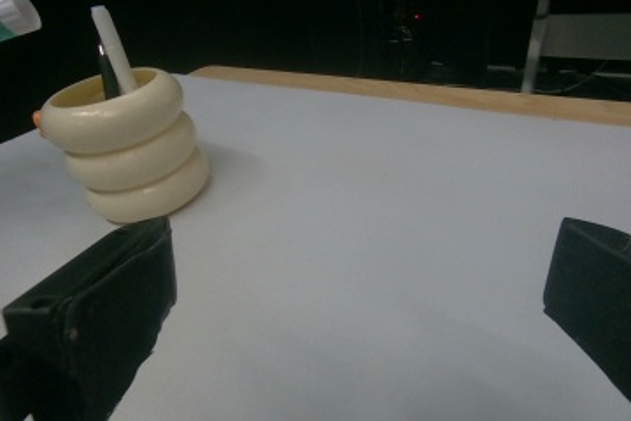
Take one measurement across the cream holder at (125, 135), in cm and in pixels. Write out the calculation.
Physical size ≈ 9.6 cm
Opposite edges: (67, 168), (192, 122)
Size in pixels = sqrt((192 - 67)^2 + (168 - 122)^2) = 133 px
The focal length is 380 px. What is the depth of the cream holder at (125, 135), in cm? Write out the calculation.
Depth = focal length * physical size / size in pixels = 380 * 9.6 / 133 = 27.4 cm
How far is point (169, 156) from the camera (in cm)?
28.7
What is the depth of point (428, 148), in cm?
33.8
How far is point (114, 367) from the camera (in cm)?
6.3
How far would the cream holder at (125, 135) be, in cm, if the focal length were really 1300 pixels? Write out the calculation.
Depth = focal length * physical size / size in pixels = 1300 * 9.6 / 133 = 93.8 cm
